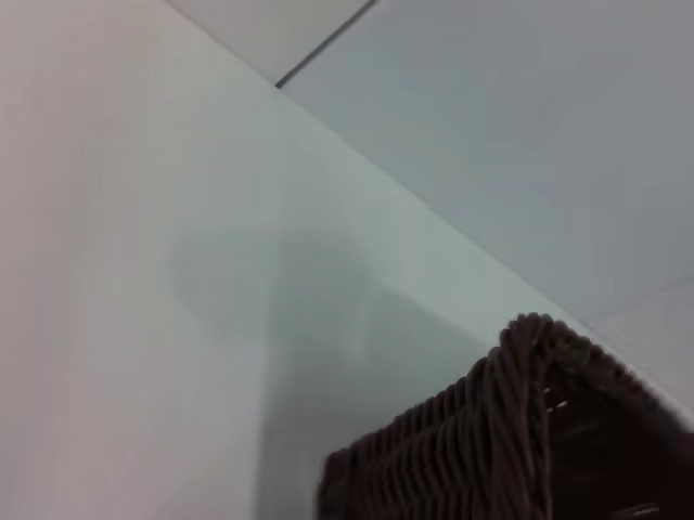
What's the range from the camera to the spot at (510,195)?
47.0cm

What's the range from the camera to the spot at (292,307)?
33.7cm

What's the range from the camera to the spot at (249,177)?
35.8cm

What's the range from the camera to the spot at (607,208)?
47.2cm

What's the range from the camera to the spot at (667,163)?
43.6cm

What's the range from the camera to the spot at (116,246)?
27.7cm

